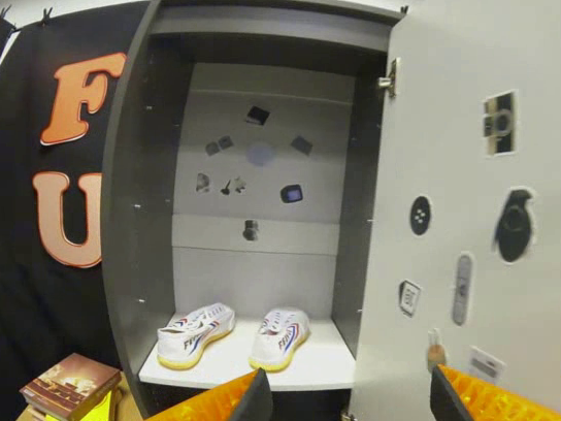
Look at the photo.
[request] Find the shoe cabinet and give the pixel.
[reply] [139, 190]
